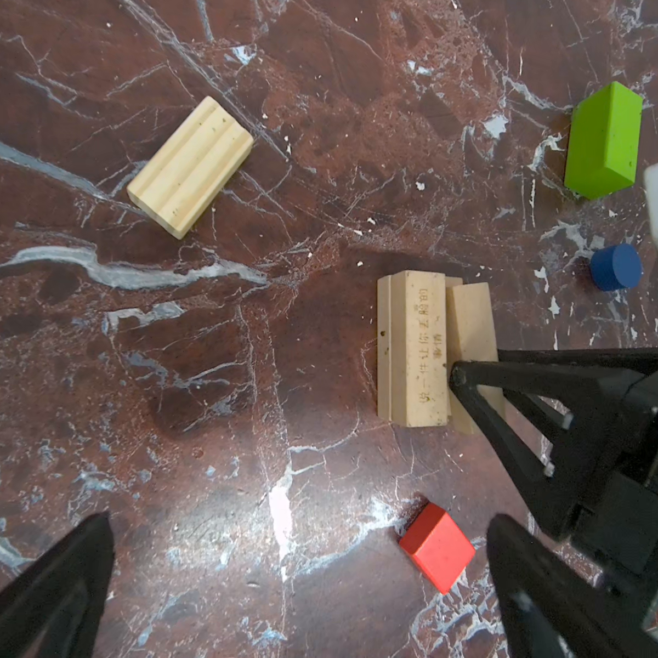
Give me a length estimate for the grooved pale block located at (201, 156).
=> 0.062 m.
which one closer to camera, the lime-green block located at (607, 117) or the red cube?
=> The red cube.
Find the distance between the lime-green block located at (607, 117) and the grooved pale block located at (201, 156).
=> 0.271 m.
